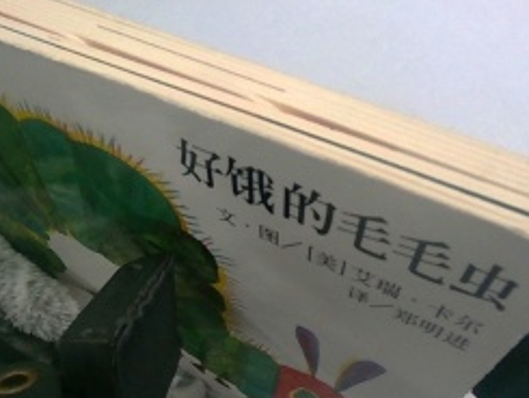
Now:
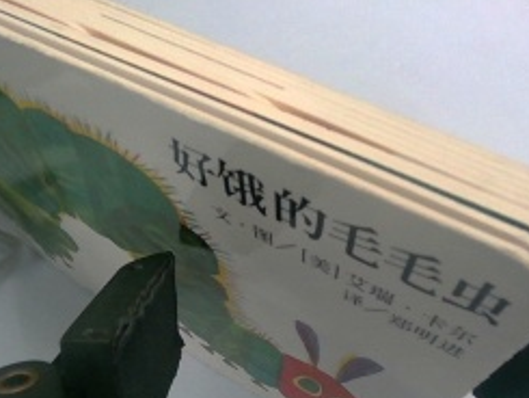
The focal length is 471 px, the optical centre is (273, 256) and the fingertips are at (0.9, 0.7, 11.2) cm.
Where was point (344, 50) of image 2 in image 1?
[343, 52]
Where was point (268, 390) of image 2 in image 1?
out of view
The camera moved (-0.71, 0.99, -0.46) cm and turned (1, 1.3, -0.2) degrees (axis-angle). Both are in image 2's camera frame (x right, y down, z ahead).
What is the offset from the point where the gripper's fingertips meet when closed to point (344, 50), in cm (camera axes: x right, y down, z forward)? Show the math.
Match in image 1: (343, 52)
Lens distortion: small
Corrected for the turn = (343, 52) rotated by (-1, -1.3, 0.2) degrees = (332, 63)
Parallax in y = 63 - 50 = 13 px
Pixels from centre = 63 - 256 = -193 px
Depth = (focal length * move down - pixels from centre * move ahead) / parallax = (471 * 0.99 - (-193) * (-0.46)) / 13 = (466.29 - 88.78) / 13 = 377.51 / 13 = 29.0 cm
Right of the camera = (x - centre x) * depth / focal length = (344 - 273) * 29.0 / 471 = 4.4 cm
Down from the camera = (y - centre y) * depth / focal length = (50 - 256) * 29.0 / 471 = -12.7 cm
Offset = (right, down, depth) - fingertips = (4.4, -12.7, 29.0) - (0.9, 0.7, 11.2) = (3.5, -13.4, 17.8) cm
Between the fingers? no
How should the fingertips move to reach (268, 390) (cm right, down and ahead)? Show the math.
Match in image 1: out of view, so can't triangulate
Depth by eye ~ 15.1 cm
Right of the camera = (x - centre x) * depth / focal length = (268 - 273) * 15.1 / 471 = -0.2 cm
Down from the camera = (y - centre y) * depth / focal length = (390 - 256) * 15.1 / 471 = 4.3 cm
Offset = (right, down, depth) - fingertips = (-0.2, 4.3, 15.1) - (0.9, 0.7, 11.2) = (-1.1, 3.6, 3.9) cm
Between the fingers? no
